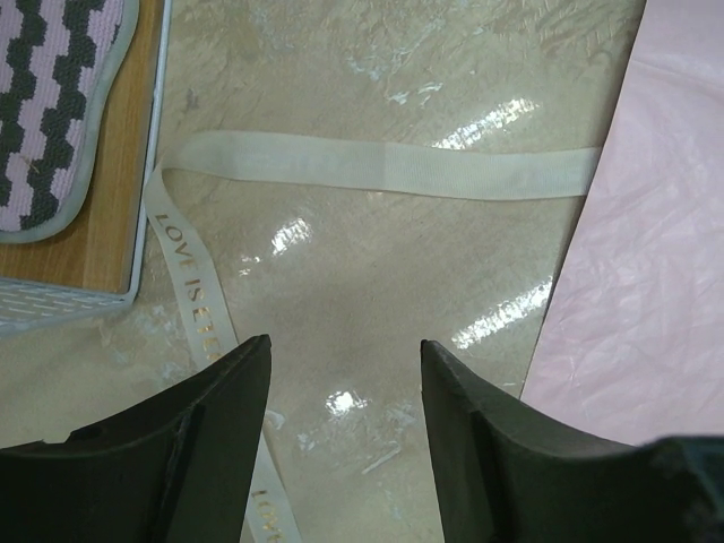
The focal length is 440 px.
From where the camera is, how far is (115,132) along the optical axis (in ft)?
0.71

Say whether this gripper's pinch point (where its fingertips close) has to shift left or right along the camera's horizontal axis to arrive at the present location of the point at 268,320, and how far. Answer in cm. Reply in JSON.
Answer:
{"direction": "left", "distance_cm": 4.6}

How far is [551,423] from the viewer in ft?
0.26

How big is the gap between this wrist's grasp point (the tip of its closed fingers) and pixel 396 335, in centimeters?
9.6

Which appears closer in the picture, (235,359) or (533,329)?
(235,359)

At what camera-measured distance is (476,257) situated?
0.24 m

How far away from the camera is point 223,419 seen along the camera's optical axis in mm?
98

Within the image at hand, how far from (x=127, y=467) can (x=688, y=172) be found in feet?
0.92

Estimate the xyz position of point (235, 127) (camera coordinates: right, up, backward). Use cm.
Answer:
(-7.0, 7.8, -23.1)

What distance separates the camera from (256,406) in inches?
4.96

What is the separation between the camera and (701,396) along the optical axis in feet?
0.81

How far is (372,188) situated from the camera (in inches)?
9.20

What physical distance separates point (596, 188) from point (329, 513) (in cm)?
23.1

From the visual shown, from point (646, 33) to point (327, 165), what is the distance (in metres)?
0.18

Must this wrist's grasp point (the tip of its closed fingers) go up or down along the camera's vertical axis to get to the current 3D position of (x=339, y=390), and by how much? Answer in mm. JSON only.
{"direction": "down", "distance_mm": 39}

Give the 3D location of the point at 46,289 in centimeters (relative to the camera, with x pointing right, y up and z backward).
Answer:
(-16.4, -0.7, -22.1)

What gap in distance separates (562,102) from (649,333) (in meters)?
0.14

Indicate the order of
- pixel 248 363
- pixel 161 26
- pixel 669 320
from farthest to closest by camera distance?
1. pixel 669 320
2. pixel 161 26
3. pixel 248 363

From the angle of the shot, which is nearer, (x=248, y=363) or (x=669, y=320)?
(x=248, y=363)

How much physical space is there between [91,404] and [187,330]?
0.225 feet

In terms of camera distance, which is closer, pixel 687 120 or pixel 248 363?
pixel 248 363

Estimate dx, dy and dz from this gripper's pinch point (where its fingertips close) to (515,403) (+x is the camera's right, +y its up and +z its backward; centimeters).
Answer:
(3.8, -0.2, 5.7)

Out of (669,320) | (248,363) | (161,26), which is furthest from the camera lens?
(669,320)

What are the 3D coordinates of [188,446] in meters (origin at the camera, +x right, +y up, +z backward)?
(-0.033, -0.031, -0.079)

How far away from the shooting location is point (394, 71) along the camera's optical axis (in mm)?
230

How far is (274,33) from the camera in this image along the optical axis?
0.23 metres
